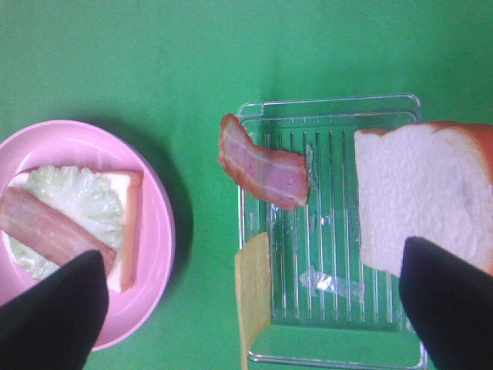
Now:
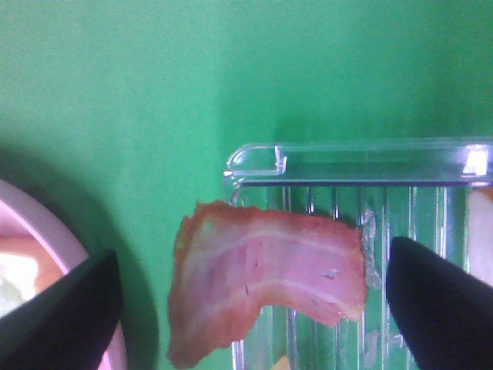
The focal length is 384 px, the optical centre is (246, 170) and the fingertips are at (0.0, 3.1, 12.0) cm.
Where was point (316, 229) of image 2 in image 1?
[281, 157]
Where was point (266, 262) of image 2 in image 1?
[256, 172]
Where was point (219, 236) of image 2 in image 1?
[236, 134]
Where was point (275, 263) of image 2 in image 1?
[260, 175]
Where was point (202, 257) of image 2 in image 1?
[229, 136]
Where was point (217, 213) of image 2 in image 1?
[234, 120]
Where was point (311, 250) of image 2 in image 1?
[279, 169]
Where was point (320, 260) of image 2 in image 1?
[284, 174]
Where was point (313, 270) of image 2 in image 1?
[280, 181]
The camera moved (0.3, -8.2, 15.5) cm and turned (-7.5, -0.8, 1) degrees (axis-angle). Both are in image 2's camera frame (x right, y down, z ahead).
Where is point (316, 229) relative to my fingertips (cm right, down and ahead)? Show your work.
Match in image 1: (281, 157)
Lens distortion: small
With the camera's turn undone = (281, 157) rotated by (7.5, 0.8, -1) degrees = (286, 105)
Shift in y = 105 - 229 = -124 px
Pixels from centre = 105 - 170 = -65 px
Depth = (focal length * move down - pixels from centre * move ahead) / shift = (384 * (-8.2) - (-65) * 15.5) / (-124) = (-3148.8 - (-1007.5)) / (-124) = -2141.3 / (-124) = 17.3 cm
Right of the camera = (x - centre x) * depth / focal length = (316 - 246) * 17.3 / 384 = 3.2 cm
Down from the camera = (y - centre y) * depth / focal length = (229 - 170) * 17.3 / 384 = 2.7 cm
From the fingertips = (right, down, depth) - fingertips = (3.2, 2.7, 17.3) - (0.0, 3.1, 12.0) = (3.2, -0.4, 5.3) cm
Between the fingers? no
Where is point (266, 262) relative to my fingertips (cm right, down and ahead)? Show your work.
Match in image 1: (256, 172)
Lens distortion: small
With the camera's turn undone = (256, 172) rotated by (7.5, 0.8, -1) degrees = (261, 121)
Shift in y = 121 - 262 = -141 px
Pixels from centre = 121 - 170 = -49 px
Depth = (focal length * move down - pixels from centre * move ahead) / shift = (384 * (-8.2) - (-49) * 15.5) / (-141) = (-3148.8 - (-759.5)) / (-141) = -2389.3 / (-141) = 16.9 cm
Right of the camera = (x - centre x) * depth / focal length = (266 - 246) * 16.9 / 384 = 0.9 cm
Down from the camera = (y - centre y) * depth / focal length = (262 - 170) * 16.9 / 384 = 4.0 cm
From the fingertips = (right, down, depth) - fingertips = (0.9, 4.0, 16.9) - (0.0, 3.1, 12.0) = (0.9, 0.9, 4.9) cm
Between the fingers? no
